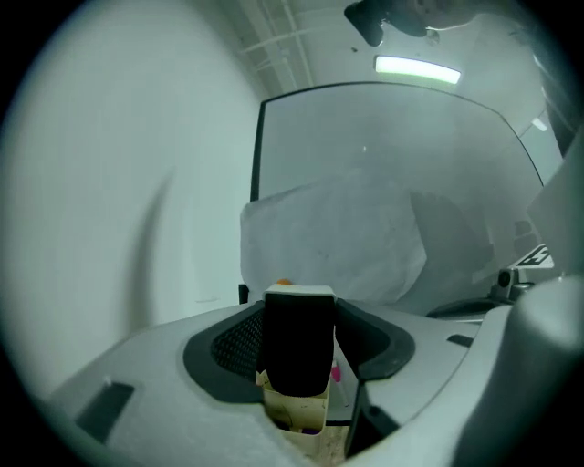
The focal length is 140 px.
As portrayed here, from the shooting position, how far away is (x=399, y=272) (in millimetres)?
164

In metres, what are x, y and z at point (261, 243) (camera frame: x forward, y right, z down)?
(0.241, -0.060, 0.019)

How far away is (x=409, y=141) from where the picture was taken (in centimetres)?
22.1

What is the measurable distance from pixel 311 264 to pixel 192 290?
1.493 ft

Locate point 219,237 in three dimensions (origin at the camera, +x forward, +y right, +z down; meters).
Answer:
(0.457, -0.270, 0.015)

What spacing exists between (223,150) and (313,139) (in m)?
0.464

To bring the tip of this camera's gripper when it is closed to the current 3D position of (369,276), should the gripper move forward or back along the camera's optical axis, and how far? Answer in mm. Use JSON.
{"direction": "forward", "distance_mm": 71}

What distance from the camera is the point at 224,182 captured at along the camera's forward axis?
1.634 ft

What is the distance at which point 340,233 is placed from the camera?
0.664 ft

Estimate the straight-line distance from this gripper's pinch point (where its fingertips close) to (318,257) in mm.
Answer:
106

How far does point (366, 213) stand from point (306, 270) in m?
0.127

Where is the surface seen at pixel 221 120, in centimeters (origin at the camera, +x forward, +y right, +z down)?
(56.0, -39.1, -59.9)

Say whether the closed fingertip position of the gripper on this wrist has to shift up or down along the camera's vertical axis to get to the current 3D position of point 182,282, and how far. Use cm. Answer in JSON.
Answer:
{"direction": "down", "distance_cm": 11.1}

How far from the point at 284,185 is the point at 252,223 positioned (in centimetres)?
9.9

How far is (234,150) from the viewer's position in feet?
1.717

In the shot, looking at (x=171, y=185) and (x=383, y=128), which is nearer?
(x=383, y=128)

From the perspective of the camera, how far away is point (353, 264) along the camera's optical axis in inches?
7.55

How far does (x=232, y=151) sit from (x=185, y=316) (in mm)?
665

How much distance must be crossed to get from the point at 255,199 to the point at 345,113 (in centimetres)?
31.9

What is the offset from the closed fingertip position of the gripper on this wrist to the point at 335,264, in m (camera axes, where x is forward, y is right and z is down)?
(0.091, 0.053, -0.007)

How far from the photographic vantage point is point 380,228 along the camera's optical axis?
7.15 inches

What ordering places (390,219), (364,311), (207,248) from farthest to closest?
(207,248) > (390,219) > (364,311)

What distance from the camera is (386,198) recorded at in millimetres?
179

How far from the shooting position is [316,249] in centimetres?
21.3

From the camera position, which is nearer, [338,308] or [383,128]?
[338,308]

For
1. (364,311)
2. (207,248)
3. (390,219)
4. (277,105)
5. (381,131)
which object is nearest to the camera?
(364,311)

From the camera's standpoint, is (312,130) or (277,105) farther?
(277,105)
